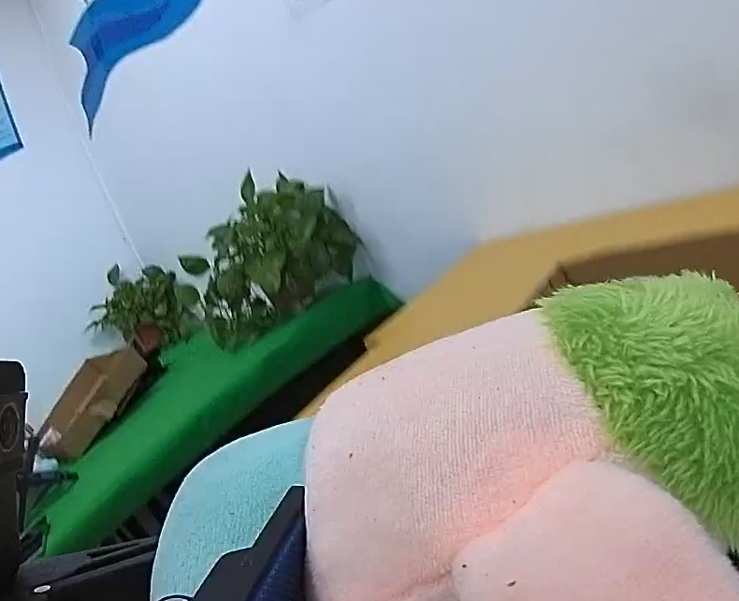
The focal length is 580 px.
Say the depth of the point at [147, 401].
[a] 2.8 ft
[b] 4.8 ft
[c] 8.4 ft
b
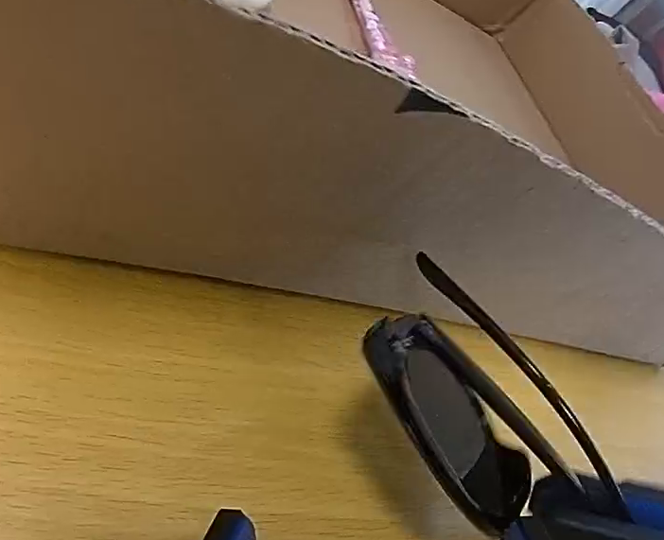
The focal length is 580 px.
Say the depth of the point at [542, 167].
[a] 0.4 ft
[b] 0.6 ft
a
